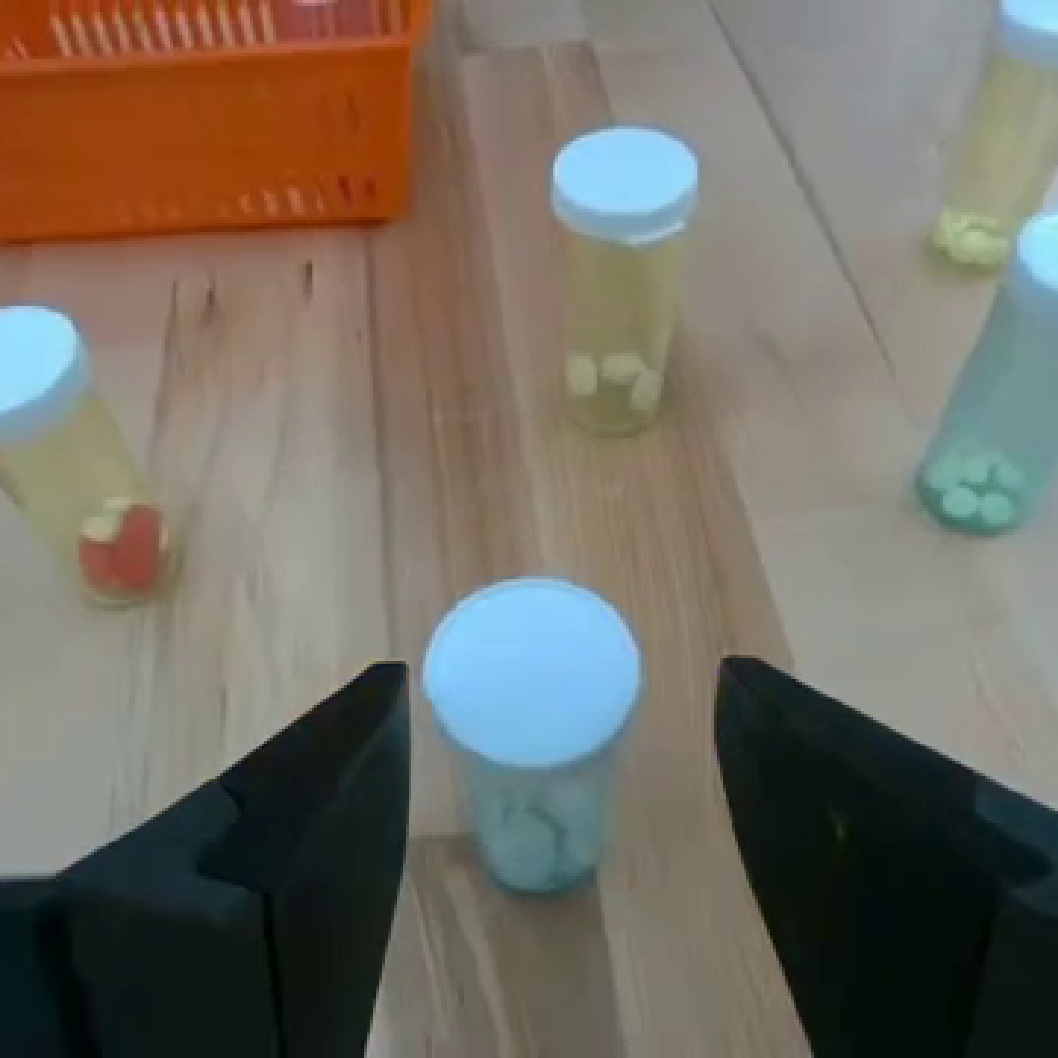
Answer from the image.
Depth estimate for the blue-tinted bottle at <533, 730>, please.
About 10.9 centimetres.
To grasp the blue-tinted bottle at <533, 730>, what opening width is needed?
About 2.2 centimetres.
